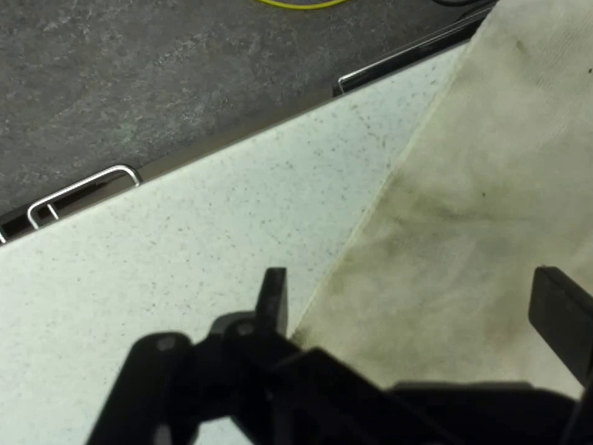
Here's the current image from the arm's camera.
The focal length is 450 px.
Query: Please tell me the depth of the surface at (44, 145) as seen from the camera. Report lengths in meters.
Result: Around 1.246 meters.
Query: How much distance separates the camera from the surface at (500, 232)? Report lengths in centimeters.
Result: Around 26.0 centimeters.
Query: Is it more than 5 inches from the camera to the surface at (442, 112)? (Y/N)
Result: Y.
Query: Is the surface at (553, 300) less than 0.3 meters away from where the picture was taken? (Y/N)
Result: Y.
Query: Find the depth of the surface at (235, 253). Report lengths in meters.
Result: Around 0.278 meters.
